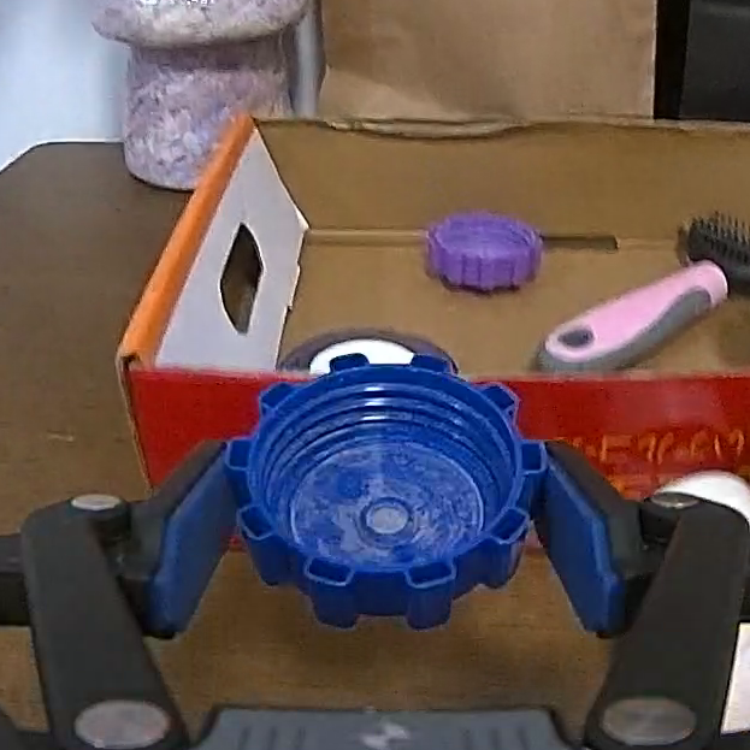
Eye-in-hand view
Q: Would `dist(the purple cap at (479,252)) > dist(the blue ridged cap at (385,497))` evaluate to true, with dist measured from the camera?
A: yes
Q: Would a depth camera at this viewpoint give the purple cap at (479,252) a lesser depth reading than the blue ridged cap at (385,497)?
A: no
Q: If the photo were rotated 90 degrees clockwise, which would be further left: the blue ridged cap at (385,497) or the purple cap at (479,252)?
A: the blue ridged cap
